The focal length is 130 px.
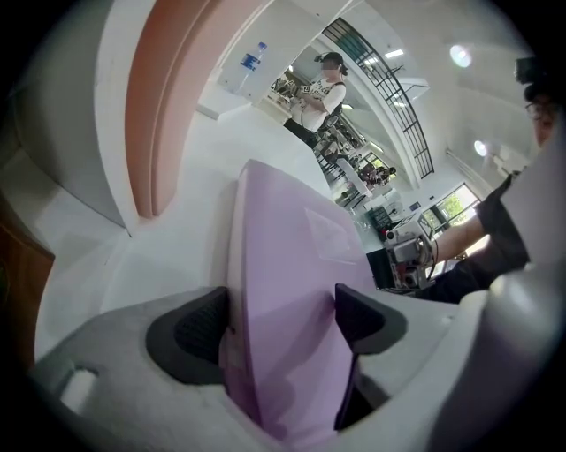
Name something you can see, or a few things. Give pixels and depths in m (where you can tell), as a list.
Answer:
- person [323,89]
- purple folder [284,290]: 0.076 m

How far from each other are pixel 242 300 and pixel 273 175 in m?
0.107

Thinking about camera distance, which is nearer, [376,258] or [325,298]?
[325,298]

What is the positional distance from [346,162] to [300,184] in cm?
363.4

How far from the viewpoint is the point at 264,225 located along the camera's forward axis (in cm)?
9.6

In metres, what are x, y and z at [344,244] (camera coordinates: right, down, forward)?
(0.065, 0.023, 0.131)

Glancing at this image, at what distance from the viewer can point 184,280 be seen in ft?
0.265

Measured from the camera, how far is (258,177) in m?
0.114

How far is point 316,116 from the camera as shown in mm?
1060

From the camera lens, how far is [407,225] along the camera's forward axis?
0.710 feet

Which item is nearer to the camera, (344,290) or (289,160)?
(344,290)

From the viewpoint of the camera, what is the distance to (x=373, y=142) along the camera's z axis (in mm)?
4131

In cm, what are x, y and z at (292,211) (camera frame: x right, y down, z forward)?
(0.9, -1.0, 11.4)

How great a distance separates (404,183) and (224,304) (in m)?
6.267

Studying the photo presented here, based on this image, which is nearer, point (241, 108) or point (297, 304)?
point (297, 304)

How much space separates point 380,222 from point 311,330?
16.957 feet

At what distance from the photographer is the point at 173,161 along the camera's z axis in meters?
0.077

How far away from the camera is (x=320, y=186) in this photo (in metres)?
0.388
